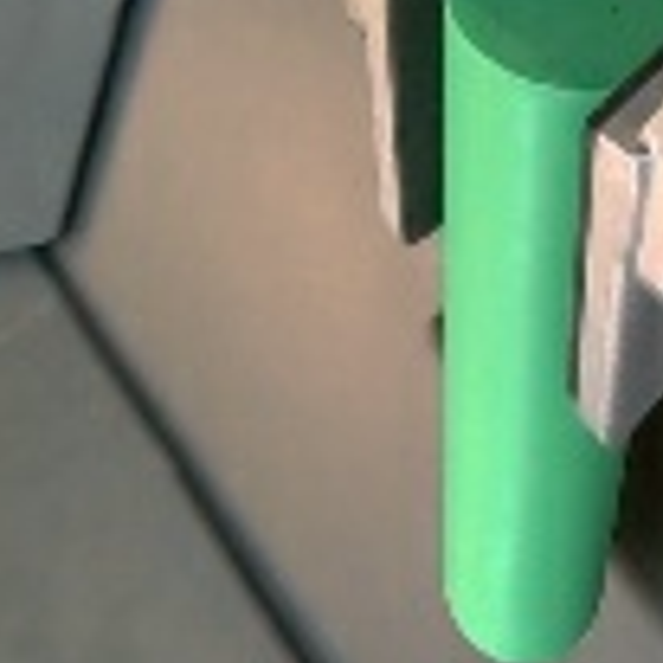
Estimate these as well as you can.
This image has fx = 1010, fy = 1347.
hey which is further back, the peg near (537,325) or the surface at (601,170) That's the peg near (537,325).
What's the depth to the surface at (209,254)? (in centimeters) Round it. 37 centimeters.
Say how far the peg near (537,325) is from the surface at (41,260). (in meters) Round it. About 0.34 meters apart.
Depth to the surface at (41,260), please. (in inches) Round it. About 17 inches from the camera.
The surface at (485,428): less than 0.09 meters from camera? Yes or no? No
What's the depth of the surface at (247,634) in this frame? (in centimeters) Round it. The surface at (247,634) sits about 35 centimeters away.
